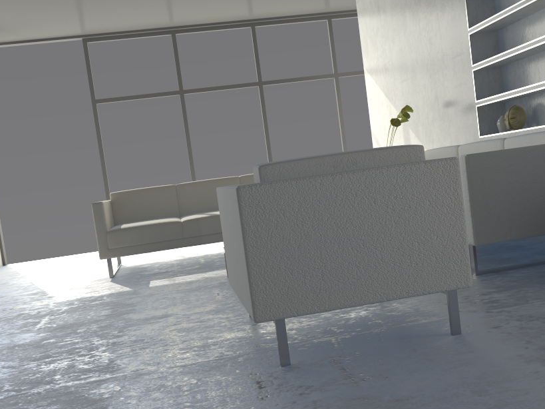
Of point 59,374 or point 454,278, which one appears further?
point 59,374

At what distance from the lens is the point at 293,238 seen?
6.12 feet

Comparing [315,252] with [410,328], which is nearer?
[315,252]

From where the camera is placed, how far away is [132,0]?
5834mm

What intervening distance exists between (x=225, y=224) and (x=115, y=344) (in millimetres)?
695

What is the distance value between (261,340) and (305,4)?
5399 millimetres

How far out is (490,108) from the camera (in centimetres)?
425

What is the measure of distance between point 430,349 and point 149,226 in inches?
120

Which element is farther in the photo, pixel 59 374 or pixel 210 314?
pixel 210 314

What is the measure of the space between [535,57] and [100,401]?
135 inches

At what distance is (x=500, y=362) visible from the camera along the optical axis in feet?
5.53

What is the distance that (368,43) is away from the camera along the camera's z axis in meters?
6.14

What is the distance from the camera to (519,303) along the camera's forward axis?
2288 millimetres

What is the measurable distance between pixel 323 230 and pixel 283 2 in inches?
207

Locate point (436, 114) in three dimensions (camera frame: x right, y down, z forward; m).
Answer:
(1.34, -0.73, 4.86)

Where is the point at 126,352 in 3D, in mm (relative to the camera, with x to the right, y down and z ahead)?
(-576, 582, 2294)

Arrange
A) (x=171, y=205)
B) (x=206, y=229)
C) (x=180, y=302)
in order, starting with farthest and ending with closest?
(x=171, y=205), (x=206, y=229), (x=180, y=302)

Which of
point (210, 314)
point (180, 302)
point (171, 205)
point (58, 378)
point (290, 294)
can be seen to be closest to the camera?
point (290, 294)

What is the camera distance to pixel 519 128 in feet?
13.0

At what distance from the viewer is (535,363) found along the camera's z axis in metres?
1.64

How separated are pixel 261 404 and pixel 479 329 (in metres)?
0.86

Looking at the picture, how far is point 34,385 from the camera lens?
202 cm

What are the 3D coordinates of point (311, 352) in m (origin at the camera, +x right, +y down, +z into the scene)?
(0.13, 0.50, 2.00)
